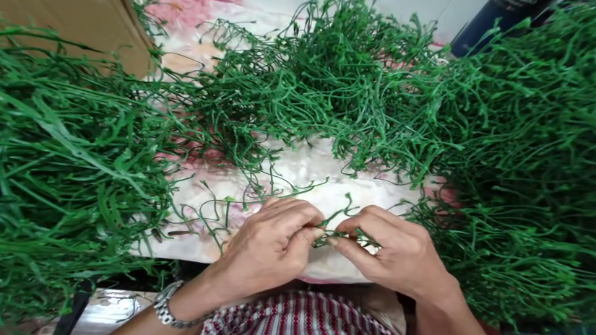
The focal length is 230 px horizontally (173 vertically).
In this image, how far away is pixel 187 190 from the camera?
0.949 feet

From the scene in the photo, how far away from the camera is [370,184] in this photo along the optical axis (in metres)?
0.319

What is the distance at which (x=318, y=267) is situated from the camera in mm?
245

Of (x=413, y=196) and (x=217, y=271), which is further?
(x=413, y=196)

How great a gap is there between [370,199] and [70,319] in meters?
0.657

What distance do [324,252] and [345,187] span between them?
0.393 feet

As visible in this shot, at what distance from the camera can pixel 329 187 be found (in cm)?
31.5

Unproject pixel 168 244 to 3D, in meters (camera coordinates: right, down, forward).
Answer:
(-0.148, 0.117, 0.246)

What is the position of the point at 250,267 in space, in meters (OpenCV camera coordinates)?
(-0.034, 0.092, 0.147)

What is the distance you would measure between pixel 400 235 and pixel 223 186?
0.732 ft

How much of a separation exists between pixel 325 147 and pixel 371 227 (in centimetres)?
20.0

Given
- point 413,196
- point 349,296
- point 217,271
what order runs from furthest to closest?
point 349,296, point 413,196, point 217,271

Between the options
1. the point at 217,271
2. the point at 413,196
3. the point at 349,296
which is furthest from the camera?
the point at 349,296

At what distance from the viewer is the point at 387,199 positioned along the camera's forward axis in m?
0.307

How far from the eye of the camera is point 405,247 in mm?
160

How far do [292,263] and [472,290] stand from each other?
241 mm

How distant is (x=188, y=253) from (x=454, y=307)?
0.892 feet

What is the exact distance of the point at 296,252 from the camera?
159 millimetres

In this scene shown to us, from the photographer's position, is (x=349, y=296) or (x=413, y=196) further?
(x=349, y=296)

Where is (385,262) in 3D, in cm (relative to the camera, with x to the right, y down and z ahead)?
(7.2, 10.2, 17.1)

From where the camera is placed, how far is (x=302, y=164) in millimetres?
323

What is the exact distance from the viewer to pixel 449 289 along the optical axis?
0.558ft
